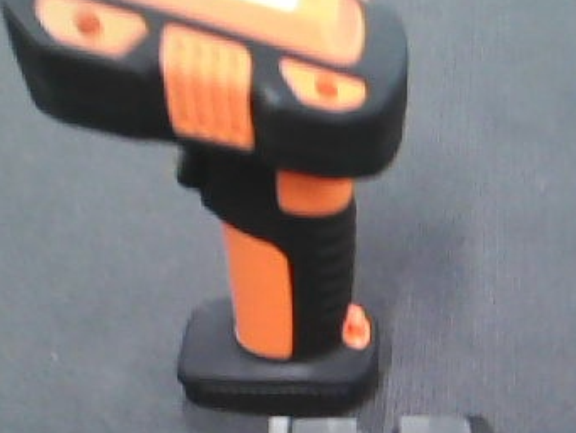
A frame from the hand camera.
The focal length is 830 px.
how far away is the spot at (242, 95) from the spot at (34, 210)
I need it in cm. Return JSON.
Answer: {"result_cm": 23.4}
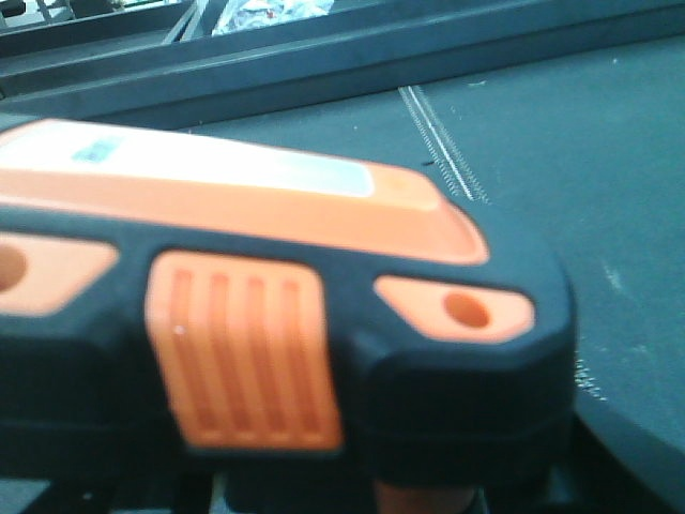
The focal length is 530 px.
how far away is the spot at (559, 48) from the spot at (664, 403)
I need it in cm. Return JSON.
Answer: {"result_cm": 57.1}
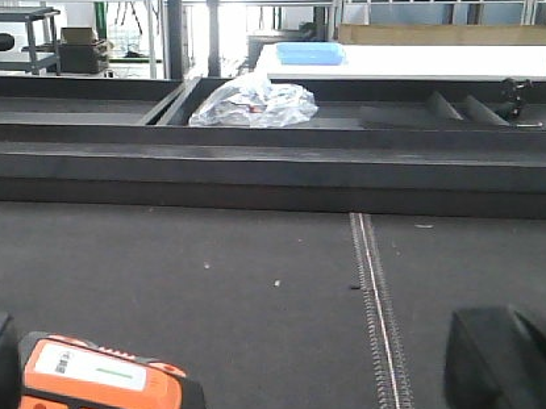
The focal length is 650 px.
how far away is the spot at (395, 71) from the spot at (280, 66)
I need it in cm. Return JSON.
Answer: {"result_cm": 37.5}
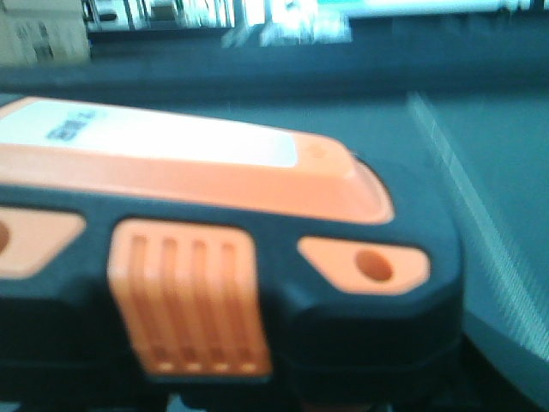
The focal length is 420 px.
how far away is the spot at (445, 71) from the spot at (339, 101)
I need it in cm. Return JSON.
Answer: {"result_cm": 17.3}
